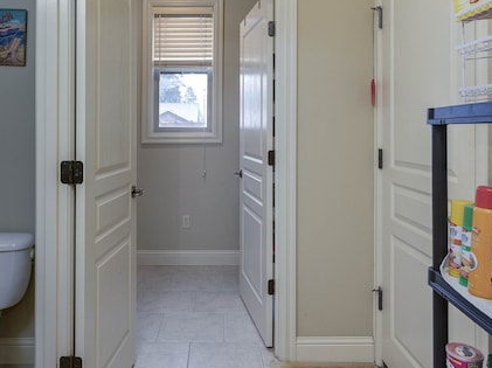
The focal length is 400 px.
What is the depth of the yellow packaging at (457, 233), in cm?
93.5
